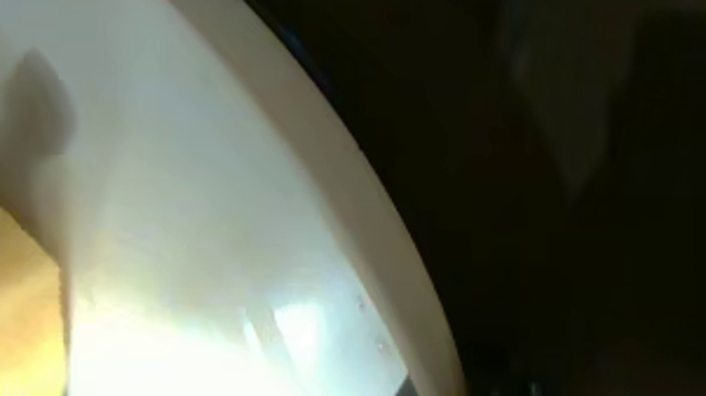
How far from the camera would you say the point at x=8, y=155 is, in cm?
14.1 cm
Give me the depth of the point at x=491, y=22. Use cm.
8.0 cm
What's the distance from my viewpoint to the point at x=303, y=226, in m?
0.108 m
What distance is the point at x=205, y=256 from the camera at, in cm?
12.5 cm
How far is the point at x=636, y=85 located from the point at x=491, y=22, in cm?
1.7 cm
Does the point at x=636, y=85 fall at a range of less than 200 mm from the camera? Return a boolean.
true
